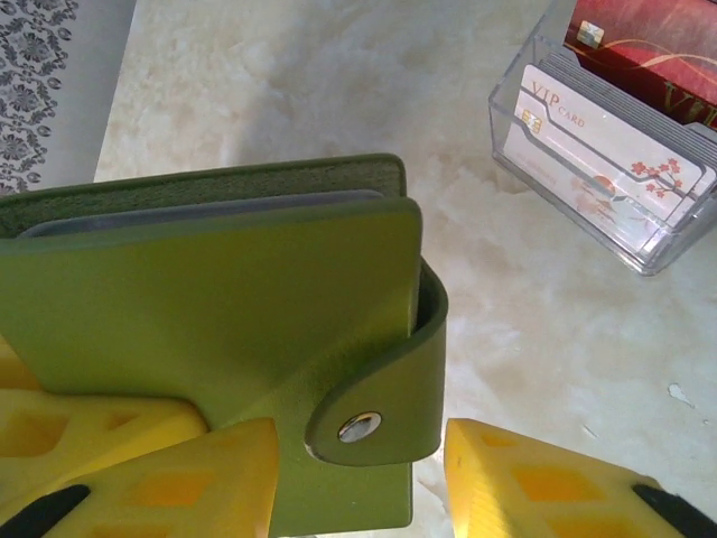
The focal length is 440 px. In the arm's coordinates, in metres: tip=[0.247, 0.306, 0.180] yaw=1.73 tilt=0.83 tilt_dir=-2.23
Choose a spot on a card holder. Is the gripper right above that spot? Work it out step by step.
Card holder: at (586, 151)
Going straight down, the gripper lands at: (370, 437)
Offset right in the image ≈ 0.028 m
Offset up in the image ≈ 0.101 m
Image right, in the arm's axes = (cos(yaw), sin(yaw)) = (cos(1.73), sin(1.73)) = (-0.159, 0.987)
Image up, in the arm's axes = (-sin(yaw), cos(yaw)) = (-0.987, -0.159)
Move = offset right × image right + offset up × image up = 0.028 × (-0.159, 0.987) + 0.101 × (-0.987, -0.159) = (-0.104, 0.012) m
New position = tip + move = (0.247, 0.306) + (-0.104, 0.012) = (0.143, 0.318) m
Distance to move = √((-0.104)² + 0.012²) = 0.105 m
Lined up (within 0.02 m)? 0.105 ≥ 0.02, so no
